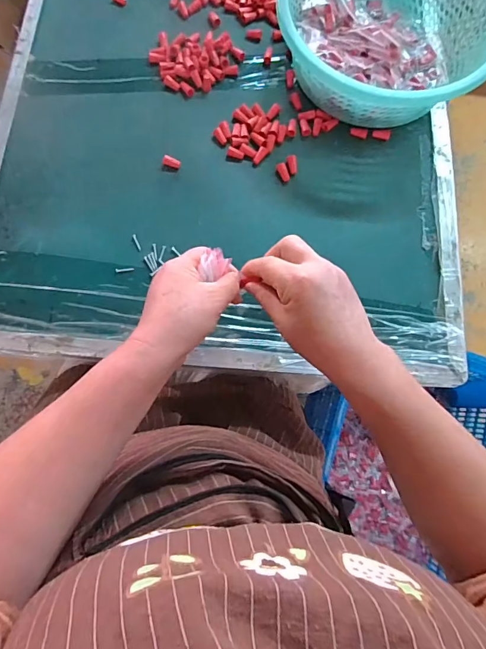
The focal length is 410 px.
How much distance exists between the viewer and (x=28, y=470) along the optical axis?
10.71 inches

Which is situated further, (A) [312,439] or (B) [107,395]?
(A) [312,439]

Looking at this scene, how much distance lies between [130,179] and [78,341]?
0.216 m

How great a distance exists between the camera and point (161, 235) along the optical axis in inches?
19.74

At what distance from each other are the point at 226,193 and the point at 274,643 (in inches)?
17.96

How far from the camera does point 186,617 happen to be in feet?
0.559

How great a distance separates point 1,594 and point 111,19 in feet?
2.247

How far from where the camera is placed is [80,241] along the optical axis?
1.611ft

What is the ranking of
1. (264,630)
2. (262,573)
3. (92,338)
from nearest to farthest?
(264,630) → (262,573) → (92,338)

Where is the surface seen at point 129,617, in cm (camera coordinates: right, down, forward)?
(-4.7, 11.7, 17.6)

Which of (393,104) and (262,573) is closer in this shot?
(262,573)

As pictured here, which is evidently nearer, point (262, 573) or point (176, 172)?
point (262, 573)

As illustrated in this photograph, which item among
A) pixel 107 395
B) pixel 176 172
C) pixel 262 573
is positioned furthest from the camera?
pixel 176 172

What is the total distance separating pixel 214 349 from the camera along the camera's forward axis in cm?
47.7

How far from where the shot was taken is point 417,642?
0.616 feet

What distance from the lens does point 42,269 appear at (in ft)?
1.580

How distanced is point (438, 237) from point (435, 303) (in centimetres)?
8.5

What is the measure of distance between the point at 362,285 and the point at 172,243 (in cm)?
23.9

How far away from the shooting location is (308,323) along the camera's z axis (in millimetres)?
333

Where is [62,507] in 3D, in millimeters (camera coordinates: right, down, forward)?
(-123, 122, 285)

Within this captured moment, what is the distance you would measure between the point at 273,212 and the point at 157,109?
215 millimetres

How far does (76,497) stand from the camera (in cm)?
29.5

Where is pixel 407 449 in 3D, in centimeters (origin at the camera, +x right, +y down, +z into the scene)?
(12.5, 9.4, 33.3)
